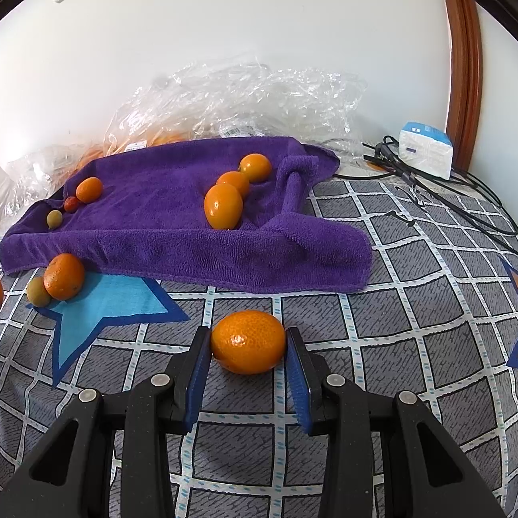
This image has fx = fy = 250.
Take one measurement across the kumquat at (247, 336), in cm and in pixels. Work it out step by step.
True size: about 3.0 cm
Endpoints: (245, 310), (251, 374)
Apparent size = sqrt((251 - 245)^2 + (374 - 310)^2) = 64 px
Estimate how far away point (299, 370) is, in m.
0.085
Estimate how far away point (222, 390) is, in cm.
11.4
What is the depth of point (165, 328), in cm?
14.4
